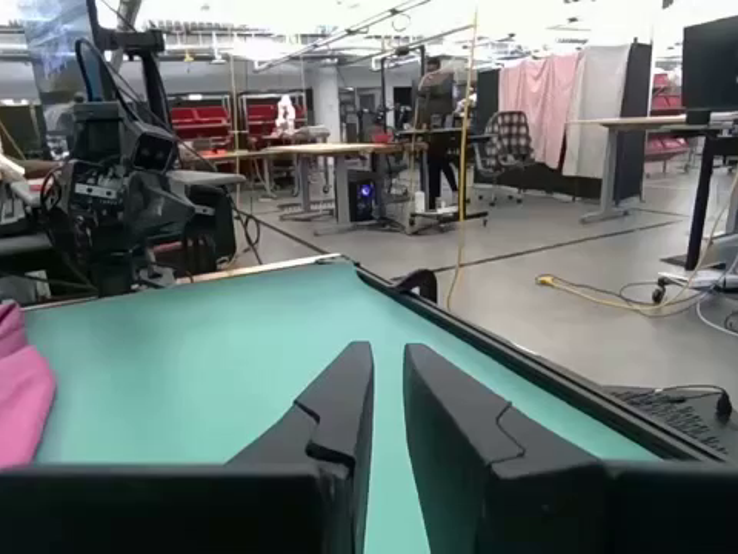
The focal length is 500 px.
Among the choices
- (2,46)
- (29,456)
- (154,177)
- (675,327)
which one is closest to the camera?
(29,456)

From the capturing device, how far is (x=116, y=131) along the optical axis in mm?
552

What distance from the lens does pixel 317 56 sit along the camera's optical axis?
15.610ft

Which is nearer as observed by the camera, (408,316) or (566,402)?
(566,402)

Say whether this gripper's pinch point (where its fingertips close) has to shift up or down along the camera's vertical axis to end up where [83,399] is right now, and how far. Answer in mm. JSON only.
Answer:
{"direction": "down", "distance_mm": 97}

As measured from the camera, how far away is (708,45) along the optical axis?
2551mm

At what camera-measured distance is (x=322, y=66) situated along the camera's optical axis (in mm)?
4806

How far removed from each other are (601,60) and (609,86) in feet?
0.736

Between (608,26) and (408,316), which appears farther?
(608,26)

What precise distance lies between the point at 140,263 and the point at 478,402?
0.752 metres

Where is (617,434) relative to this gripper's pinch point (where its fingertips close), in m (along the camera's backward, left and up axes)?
(-0.272, -0.183, -0.100)

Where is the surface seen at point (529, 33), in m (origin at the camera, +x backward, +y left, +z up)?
(-4.844, -1.534, 2.342)

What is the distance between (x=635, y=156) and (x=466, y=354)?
4.738m

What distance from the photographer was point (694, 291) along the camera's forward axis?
2772 millimetres

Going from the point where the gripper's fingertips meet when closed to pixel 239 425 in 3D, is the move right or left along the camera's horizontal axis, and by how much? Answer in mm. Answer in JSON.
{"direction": "left", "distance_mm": 116}

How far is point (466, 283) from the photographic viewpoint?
2.896m

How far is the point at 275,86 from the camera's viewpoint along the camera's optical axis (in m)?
4.763

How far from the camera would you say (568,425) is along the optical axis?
0.391 meters

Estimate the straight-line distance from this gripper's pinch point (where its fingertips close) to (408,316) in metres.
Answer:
0.524

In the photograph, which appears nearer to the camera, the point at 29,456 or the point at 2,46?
the point at 29,456

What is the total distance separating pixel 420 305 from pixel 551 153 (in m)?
4.558

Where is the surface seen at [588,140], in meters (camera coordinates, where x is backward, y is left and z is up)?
(-4.484, -1.924, 1.201)

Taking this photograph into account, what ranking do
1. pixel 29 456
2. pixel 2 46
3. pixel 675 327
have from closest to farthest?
pixel 29 456 < pixel 675 327 < pixel 2 46

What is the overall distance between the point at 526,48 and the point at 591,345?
12.212ft

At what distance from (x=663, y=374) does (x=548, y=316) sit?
23.96 inches

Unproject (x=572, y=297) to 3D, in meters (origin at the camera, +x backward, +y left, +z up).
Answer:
(-2.695, -1.076, -0.111)

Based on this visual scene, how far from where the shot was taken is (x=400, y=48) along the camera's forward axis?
4.852 m
